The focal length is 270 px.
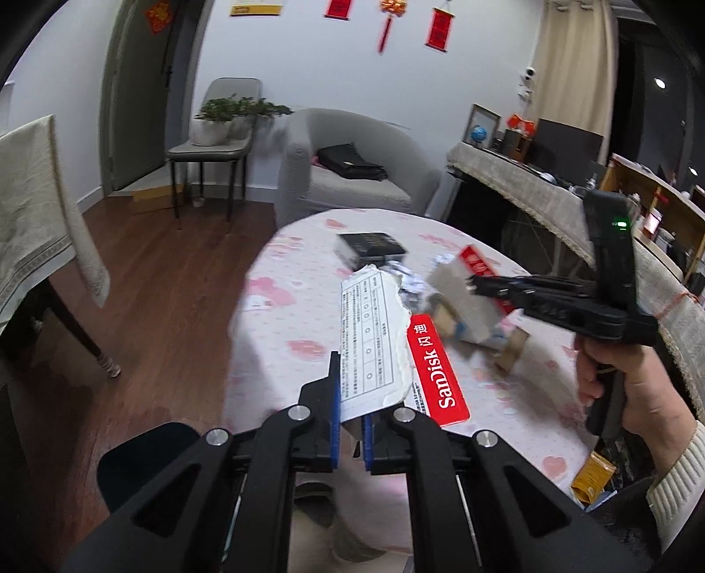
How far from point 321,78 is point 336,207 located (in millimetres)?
895

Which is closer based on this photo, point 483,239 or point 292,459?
point 292,459

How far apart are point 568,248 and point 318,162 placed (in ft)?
4.36

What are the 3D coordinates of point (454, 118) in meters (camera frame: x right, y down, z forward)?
(0.673, -1.126, 1.397)

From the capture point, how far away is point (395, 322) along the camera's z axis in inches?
4.15

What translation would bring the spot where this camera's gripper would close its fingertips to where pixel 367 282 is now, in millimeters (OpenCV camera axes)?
(9, -39, 2)

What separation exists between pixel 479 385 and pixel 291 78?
5.557ft

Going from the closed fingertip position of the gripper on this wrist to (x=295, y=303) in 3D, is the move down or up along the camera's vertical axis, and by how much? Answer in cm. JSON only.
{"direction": "up", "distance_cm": 2.4}

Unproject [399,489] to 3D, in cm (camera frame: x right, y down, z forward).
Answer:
(3.0, 12.0, 13.0)

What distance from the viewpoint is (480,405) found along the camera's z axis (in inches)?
7.55

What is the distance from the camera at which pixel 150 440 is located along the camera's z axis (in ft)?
0.96

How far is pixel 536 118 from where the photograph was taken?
4.073 ft

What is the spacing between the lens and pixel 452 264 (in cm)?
23.2

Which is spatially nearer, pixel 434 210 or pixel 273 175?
pixel 273 175

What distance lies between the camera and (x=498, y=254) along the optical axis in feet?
1.52

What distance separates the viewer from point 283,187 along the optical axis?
1.03m

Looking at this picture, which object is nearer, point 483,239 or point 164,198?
point 164,198

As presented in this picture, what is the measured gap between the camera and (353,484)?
13.5 centimetres

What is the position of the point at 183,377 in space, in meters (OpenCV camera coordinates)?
(-0.480, 0.246, 0.645)

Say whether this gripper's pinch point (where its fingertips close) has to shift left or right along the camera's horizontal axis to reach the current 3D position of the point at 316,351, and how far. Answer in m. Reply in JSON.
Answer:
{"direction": "left", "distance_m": 0.026}

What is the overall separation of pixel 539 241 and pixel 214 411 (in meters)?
1.75

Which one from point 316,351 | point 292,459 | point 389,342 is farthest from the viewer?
point 316,351

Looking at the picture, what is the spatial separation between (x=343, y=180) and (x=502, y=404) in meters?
1.12

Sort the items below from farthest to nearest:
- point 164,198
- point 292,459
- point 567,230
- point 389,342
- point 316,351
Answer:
point 164,198 > point 567,230 > point 316,351 > point 389,342 > point 292,459

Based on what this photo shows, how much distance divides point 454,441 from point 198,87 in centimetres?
190.8

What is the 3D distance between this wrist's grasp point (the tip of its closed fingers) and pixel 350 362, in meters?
0.03

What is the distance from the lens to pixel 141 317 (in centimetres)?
74.5
